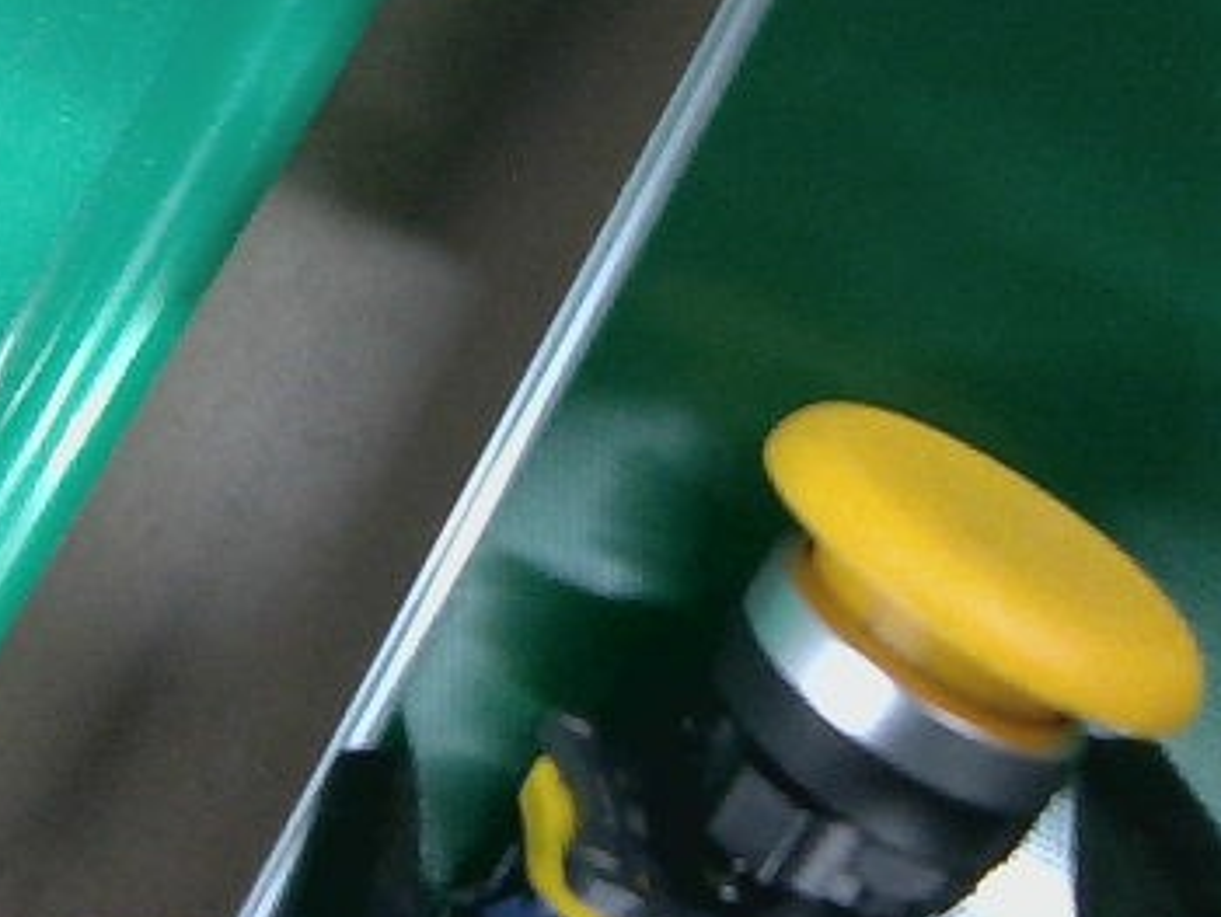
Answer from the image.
[request] Estimate the actual length of the yellow cap @ <982, 587>.
Options: 4.0 cm | 2.1 cm
[reply] 4.0 cm
[request] Estimate how far from the lens the yellow cap @ <982, 587> is.
Options: 58.6 cm | 123.8 cm | 27.8 cm | 13.1 cm
[reply] 13.1 cm
